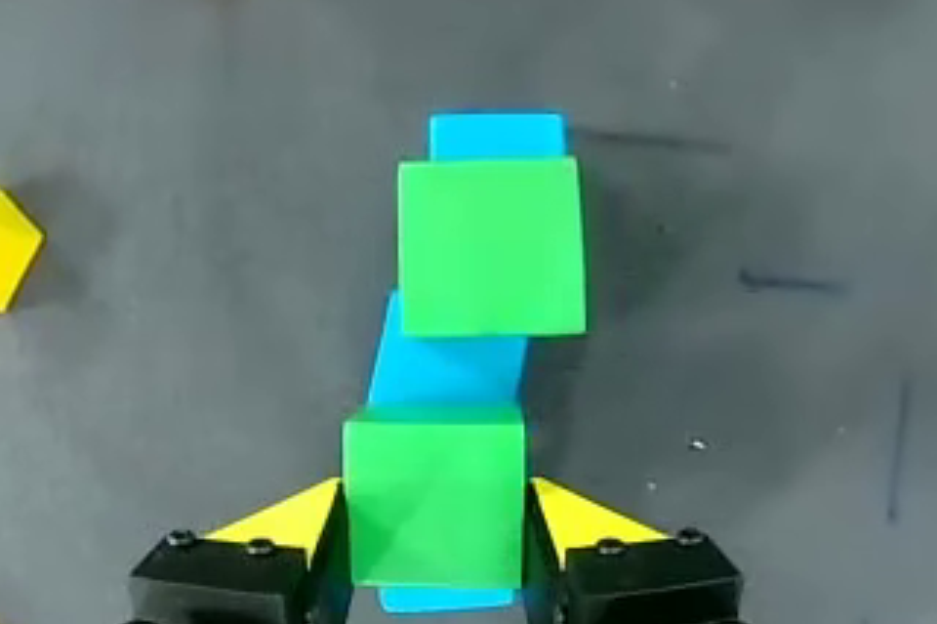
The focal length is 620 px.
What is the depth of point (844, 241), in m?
0.156
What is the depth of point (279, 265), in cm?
16.2
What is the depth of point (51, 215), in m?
0.168
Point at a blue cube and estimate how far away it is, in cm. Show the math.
Pixel: (417, 370)
Edge pixels: (380, 349), (520, 379)
Span in the image = √((520 − 380)² + (379 − 349)²) = 143 px
Actual span ≈ 3.0 cm
Distance = focal length × actual span / span in the image = 620 × 3.0 / 143 = 13.0 cm
